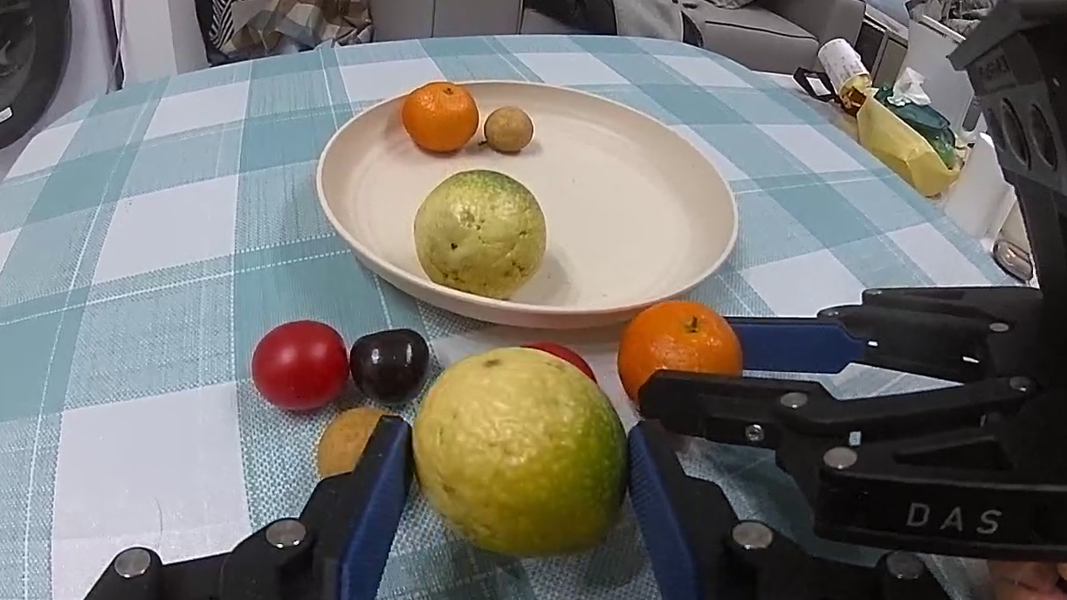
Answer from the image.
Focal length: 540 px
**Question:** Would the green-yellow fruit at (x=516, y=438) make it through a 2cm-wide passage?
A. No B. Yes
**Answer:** A

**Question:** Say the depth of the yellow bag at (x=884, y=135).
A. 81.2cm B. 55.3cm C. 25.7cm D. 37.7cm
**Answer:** B

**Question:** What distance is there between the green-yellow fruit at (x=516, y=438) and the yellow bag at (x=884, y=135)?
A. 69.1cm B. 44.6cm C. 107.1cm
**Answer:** A

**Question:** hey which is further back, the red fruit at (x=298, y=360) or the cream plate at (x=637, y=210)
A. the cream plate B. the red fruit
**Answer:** A

